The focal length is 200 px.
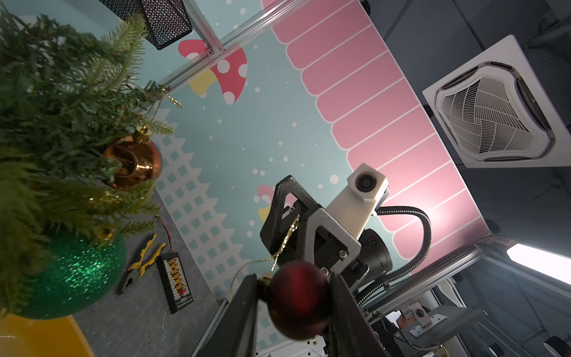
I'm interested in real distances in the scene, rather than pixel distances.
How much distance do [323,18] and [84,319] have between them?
2.902ft

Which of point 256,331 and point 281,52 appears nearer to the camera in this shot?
point 256,331

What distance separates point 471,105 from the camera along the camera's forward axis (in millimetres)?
1074

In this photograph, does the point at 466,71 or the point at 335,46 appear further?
the point at 466,71

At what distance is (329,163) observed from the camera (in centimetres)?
67.5

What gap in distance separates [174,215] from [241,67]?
21.50 inches

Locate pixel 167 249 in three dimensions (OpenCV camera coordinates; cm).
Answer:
(-35.5, 21.5, 60.9)

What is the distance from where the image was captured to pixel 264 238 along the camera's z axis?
18.9 cm

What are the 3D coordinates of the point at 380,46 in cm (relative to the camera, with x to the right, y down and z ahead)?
(29.7, -36.7, 61.6)

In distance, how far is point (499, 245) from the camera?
1.847 ft

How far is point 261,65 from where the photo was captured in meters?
0.665

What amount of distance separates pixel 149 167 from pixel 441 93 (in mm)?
1553

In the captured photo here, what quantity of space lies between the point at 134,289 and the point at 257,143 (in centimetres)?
48.9

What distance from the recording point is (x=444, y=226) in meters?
0.665

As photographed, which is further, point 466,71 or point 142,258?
point 466,71

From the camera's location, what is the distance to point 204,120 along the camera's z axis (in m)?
0.710

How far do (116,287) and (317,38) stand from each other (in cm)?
80.8

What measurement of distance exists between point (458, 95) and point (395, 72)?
2.693ft

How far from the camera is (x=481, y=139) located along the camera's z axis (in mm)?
1028

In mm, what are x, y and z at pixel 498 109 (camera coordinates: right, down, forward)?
(1043, -292, 968)

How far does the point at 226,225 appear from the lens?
72.9 centimetres

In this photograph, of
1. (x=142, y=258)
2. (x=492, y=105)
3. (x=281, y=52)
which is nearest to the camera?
(x=142, y=258)

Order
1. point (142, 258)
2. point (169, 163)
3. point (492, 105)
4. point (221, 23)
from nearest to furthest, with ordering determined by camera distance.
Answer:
point (142, 258)
point (221, 23)
point (169, 163)
point (492, 105)
